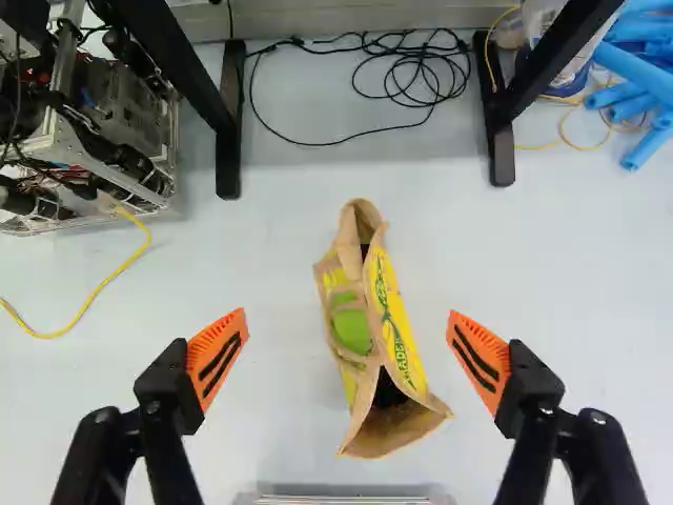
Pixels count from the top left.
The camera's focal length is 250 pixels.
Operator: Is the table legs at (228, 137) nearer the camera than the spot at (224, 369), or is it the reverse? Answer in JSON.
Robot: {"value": "spot at (224, 369)"}
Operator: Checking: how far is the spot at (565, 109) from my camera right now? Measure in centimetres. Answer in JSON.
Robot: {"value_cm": 84.6}
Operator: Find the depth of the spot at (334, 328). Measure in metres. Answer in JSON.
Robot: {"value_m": 0.678}
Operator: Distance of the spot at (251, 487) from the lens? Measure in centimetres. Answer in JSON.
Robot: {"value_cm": 68.2}
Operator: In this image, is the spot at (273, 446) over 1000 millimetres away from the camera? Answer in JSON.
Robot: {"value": false}
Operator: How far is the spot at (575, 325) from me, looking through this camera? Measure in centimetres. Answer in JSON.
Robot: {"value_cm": 74.5}
